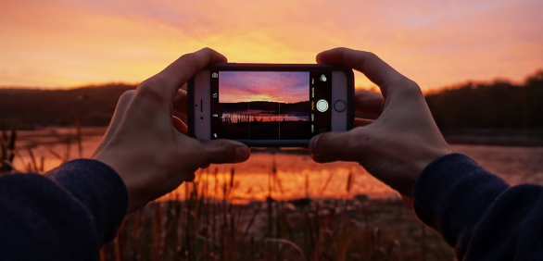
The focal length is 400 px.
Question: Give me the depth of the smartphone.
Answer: 33.9 cm

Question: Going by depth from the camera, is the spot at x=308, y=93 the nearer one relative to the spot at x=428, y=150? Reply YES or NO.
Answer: NO

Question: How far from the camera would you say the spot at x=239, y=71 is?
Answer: 34.0 cm

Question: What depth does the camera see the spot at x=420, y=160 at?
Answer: 26.8 cm

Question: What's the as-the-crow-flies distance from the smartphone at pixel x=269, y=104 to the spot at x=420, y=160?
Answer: 13.2 cm

